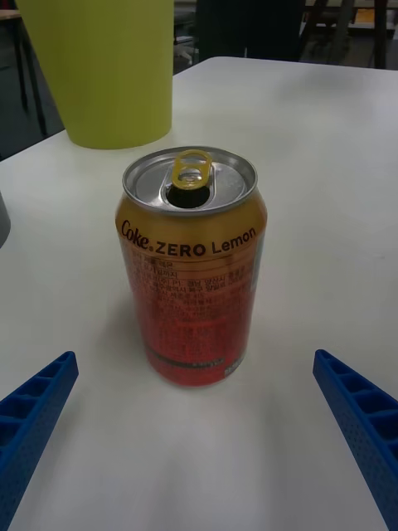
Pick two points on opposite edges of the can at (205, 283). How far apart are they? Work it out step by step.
Actual span ≈ 12.9 cm
Opposite edges: (174, 148), (227, 376)
Span in pixels = √((227 - 174)² + (376 - 148)²) = 234 px
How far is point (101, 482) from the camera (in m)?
0.158
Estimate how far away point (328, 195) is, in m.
0.349
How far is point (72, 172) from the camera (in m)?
0.403
